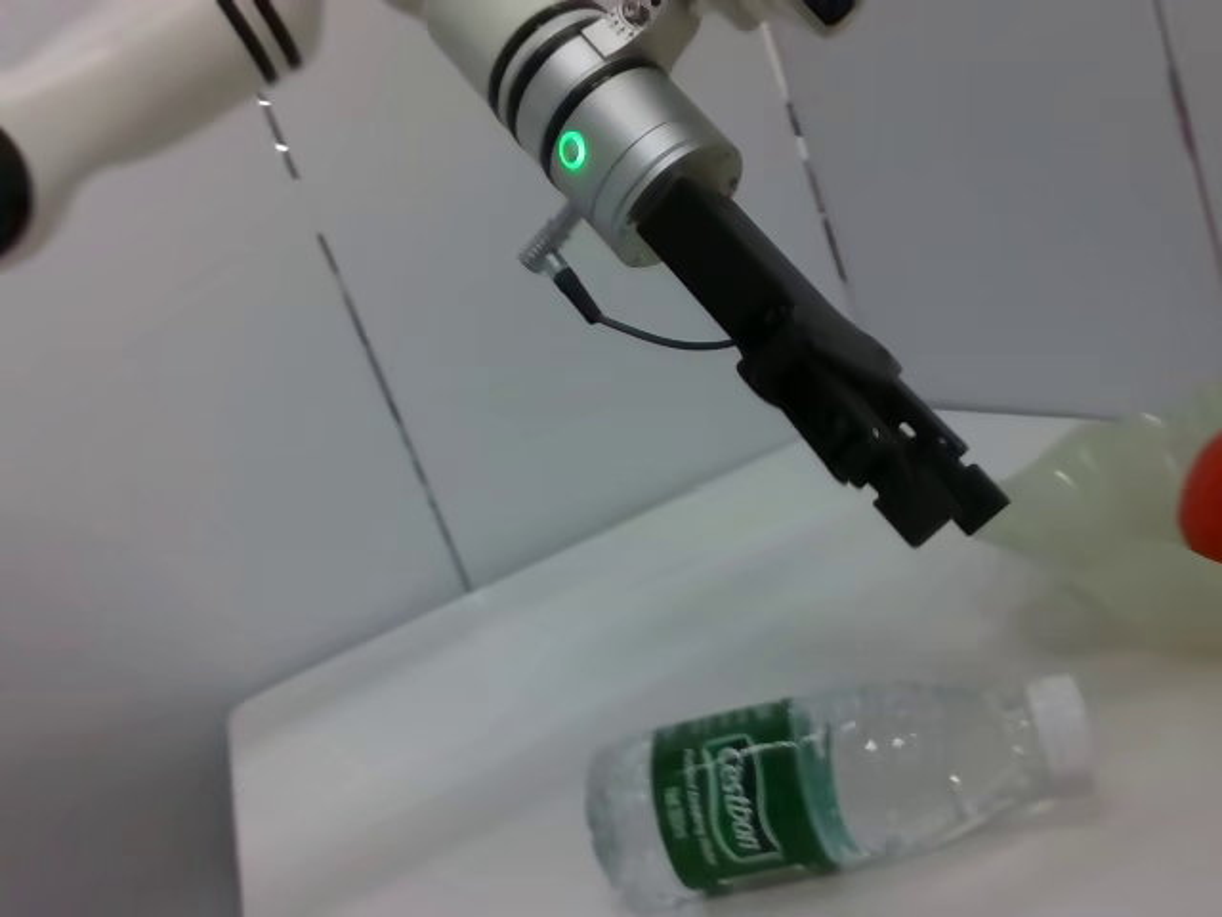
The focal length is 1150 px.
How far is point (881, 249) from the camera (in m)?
0.929
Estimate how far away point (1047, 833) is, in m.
0.396
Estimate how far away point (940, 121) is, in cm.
80.2
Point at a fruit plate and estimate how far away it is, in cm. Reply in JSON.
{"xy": [1127, 518], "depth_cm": 55.9}
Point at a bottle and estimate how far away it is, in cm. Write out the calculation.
Location: (841, 791)
Edges: (592, 843), (1083, 711)
Apparent span = √((1083 - 592)² + (843 - 711)²) = 508 px
True span ≈ 17.9 cm
Distance from the camera = focal length · true span / apparent span = 1150 · 17.9 / 508 = 40.5 cm
